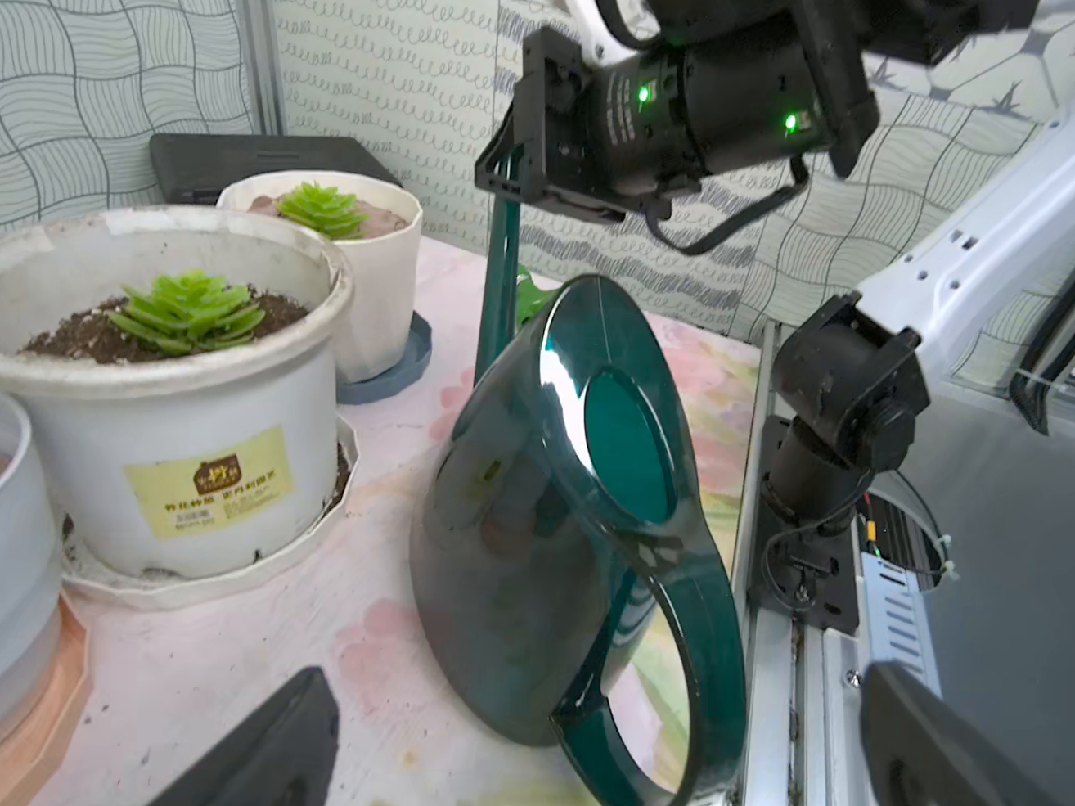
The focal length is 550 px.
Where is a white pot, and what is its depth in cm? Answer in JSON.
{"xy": [142, 431], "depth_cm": 23.3}
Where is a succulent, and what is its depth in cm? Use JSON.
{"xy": [191, 316], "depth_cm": 27.0}
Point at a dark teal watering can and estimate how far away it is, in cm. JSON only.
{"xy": [562, 533], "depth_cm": 20.6}
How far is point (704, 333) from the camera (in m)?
0.635
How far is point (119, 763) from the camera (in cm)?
23.5
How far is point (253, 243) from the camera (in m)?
0.344
